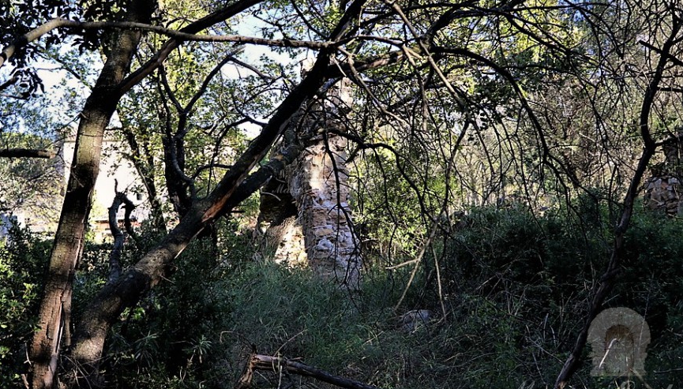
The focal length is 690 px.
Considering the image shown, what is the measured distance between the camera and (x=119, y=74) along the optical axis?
3452mm

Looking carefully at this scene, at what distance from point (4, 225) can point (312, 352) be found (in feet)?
9.67

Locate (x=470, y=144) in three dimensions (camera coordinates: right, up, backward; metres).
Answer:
(1.96, 0.78, -10.62)

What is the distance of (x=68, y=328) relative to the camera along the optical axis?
3.61 m

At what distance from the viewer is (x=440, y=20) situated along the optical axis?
10.7 ft

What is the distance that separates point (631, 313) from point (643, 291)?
33 centimetres

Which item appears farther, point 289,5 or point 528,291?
point 289,5

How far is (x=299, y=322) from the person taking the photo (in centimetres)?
720

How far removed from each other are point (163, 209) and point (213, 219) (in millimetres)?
2393

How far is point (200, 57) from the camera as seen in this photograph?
10.2 m

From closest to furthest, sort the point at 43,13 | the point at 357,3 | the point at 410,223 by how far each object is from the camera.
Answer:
the point at 357,3, the point at 43,13, the point at 410,223

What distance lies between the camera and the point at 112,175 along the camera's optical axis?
11.7 metres

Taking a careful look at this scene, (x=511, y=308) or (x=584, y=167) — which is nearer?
(x=584, y=167)

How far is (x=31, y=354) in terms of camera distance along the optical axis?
3.45 meters

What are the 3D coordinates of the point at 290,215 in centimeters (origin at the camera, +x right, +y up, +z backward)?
(-86, -34, -1150)

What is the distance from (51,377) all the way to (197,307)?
1745 millimetres

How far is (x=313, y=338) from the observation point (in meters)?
6.75

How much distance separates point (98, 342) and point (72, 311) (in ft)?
4.99

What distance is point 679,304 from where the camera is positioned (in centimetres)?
591

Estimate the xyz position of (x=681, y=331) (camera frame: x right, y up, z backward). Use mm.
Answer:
(2702, -1092, -5634)

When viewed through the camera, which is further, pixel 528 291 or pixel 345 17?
pixel 528 291

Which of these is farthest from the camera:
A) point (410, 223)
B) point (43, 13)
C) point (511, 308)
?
point (410, 223)

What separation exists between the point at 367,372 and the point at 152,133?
19.0 ft
